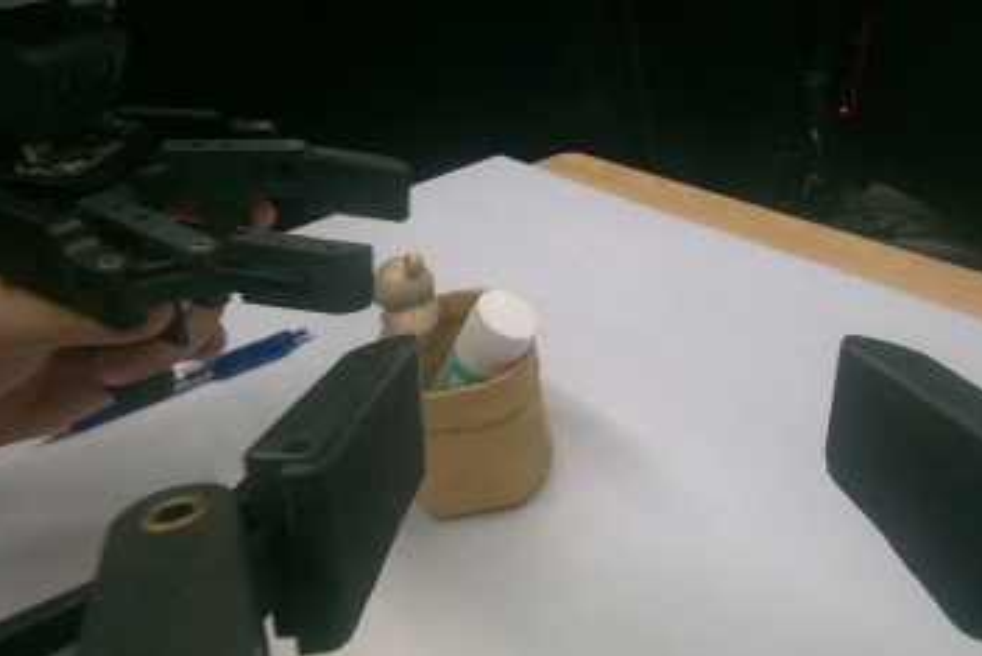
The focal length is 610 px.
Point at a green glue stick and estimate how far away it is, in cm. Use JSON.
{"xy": [497, 336], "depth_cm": 22.5}
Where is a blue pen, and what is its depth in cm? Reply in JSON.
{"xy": [272, 347], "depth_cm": 38.3}
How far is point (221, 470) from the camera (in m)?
0.307
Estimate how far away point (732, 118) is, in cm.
150.2
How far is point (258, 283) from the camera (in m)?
0.186
